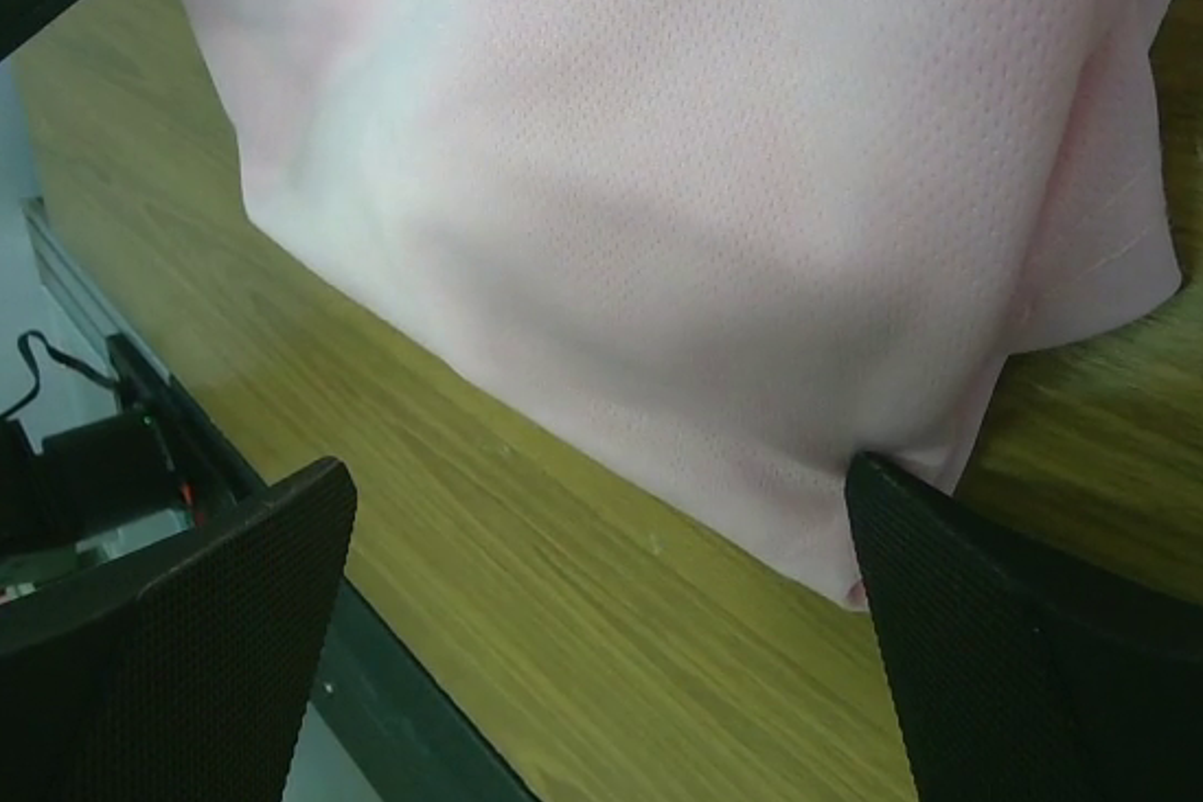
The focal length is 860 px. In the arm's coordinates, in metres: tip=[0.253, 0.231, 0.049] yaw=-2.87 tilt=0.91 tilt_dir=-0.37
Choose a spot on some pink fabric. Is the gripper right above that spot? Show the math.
Pink fabric: pixel (724, 136)
Going straight down, the gripper lands at: (656, 445)
Offset right in the image ≈ 0.020 m
Offset up in the image ≈ 0.058 m
Image right, in the arm's axes = (cos(yaw), sin(yaw)) = (cos(-2.87), sin(-2.87)) = (-0.963, -0.268)
Image up, in the arm's axes = (-sin(yaw), cos(yaw)) = (0.268, -0.963)
Move = offset right × image right + offset up × image up = 0.020 × (-0.963, -0.268) + 0.058 × (0.268, -0.963) = (-0.004, -0.061) m
Target = tip + move = (0.253, 0.231) + (-0.004, -0.061) = (0.249, 0.170) m
Distance to move = √((-0.004)² + (-0.061)²) = 0.061 m
Lined up (within 0.02 m)? 0.061 ≥ 0.02, so no
